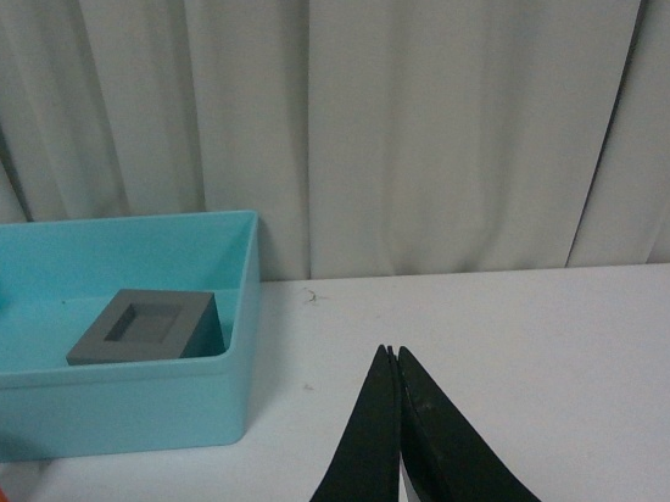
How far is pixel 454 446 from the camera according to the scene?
0.230 ft

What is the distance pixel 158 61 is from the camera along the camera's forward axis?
0.45 m

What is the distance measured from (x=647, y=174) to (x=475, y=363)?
11.46 inches

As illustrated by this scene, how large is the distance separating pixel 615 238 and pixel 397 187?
0.28 meters

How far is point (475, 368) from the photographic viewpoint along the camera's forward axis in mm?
467

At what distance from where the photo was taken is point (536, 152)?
0.52 metres

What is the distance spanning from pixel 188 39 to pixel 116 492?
38.3 cm

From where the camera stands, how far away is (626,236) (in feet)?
1.92

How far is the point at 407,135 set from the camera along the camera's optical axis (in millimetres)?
505

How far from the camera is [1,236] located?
20.80 inches

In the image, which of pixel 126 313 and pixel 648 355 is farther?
pixel 648 355

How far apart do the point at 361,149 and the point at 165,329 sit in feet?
0.84

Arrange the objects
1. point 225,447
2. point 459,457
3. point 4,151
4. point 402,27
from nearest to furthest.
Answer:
1. point 459,457
2. point 225,447
3. point 402,27
4. point 4,151

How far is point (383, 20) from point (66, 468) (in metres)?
0.46

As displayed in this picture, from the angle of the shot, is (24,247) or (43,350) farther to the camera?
(24,247)

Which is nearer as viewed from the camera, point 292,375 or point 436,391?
point 436,391

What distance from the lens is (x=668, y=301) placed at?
0.55 m

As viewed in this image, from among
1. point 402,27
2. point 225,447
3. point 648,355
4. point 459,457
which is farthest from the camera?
point 648,355

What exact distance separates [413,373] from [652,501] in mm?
377

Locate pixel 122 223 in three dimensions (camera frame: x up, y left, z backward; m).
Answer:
(0.030, 0.233, -0.530)

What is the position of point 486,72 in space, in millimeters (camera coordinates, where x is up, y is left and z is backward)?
(177, -150, -477)

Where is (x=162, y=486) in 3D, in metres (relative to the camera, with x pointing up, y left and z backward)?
(-0.178, 0.130, -0.364)

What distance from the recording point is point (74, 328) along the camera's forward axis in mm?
524
